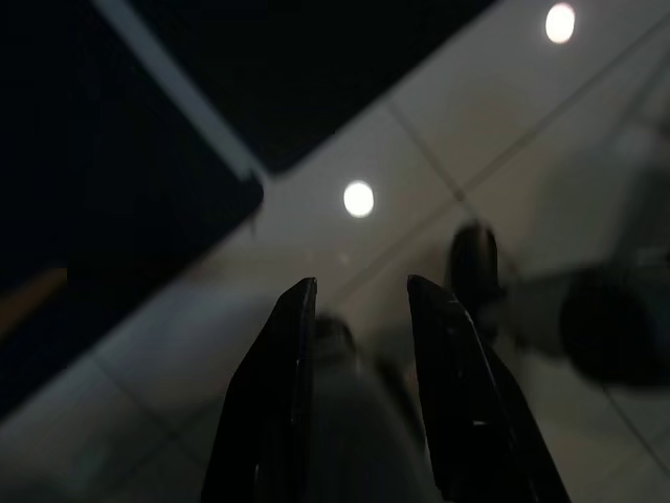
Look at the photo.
Pixel (404, 123) and pixel (229, 267): distance in mm? No need to be exact. Tell me briefly.
=> The distance from pixel (404, 123) to pixel (229, 267) is 340 millimeters.
the camera and pixel (422, 178) less than 400 millimeters apart?
=> No
How far into the scene is pixel (482, 293), counting from the camera in mm? No need to be exact. Tell me briefly.
=> The estimated depth of pixel (482, 293) from the camera is 645 millimeters.
Estimate the camera's range to pixel (229, 267). Use mm. No need to be exact. Tell me briefly.
=> Pixel (229, 267) sits 628 millimeters from the camera.
Judging from the image, how far is pixel (276, 160) from pixel (422, 178) in mm? No need to be exact. Tell me briefly.
=> As the crow flies, pixel (276, 160) to pixel (422, 178) is 222 millimeters.
How far off is pixel (276, 160) from whoever took this picture in mm? No need to be exact. Tell me briefly.
=> The distance between the lens and pixel (276, 160) is 627 millimeters.
